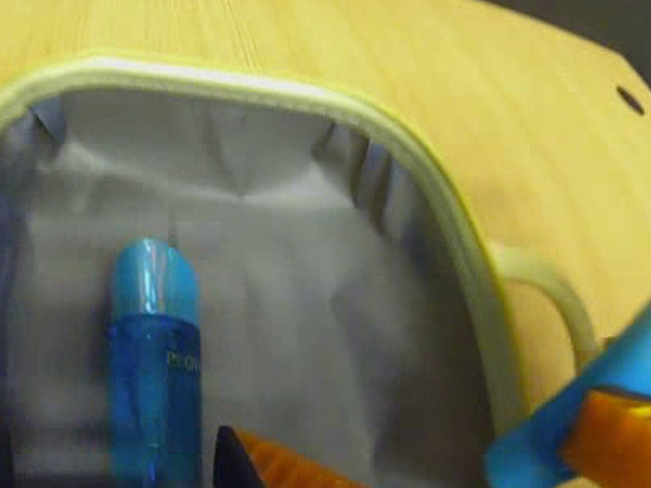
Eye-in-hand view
Q: Next: depth of the point at (428, 55) minus depth of the point at (335, 139).
(A) 6.4 in
(B) 3.3 in
(C) 12.5 in
(D) 1.7 in
A: A
Q: Of the point at (23, 349) and the point at (184, 186), which one is farther from the camera?
(A) the point at (184, 186)
(B) the point at (23, 349)
A: A
Q: The point at (288, 81): more than 13 in from the lens or not?
(A) No
(B) Yes
A: A
Q: Tell me how far into the scene the point at (385, 288) sits, measured from the camera.
(A) 5.0 in
(B) 2.6 in
(C) 17.9 in
(D) 9.5 in
A: D
Q: Depth of the point at (191, 107) from the viewer?
(A) 13.8 in
(B) 8.5 in
A: B
Q: Distance of the point at (385, 288) relative to the point at (184, 186)?
(A) 4.4 in
(B) 18.5 in
(C) 9.0 in
(D) 2.1 in
A: A
Q: I'm wondering how far the point at (23, 349) is from the point at (288, 81).
(A) 6.9 in
(B) 1.5 in
(C) 14.5 in
(D) 3.2 in
A: A
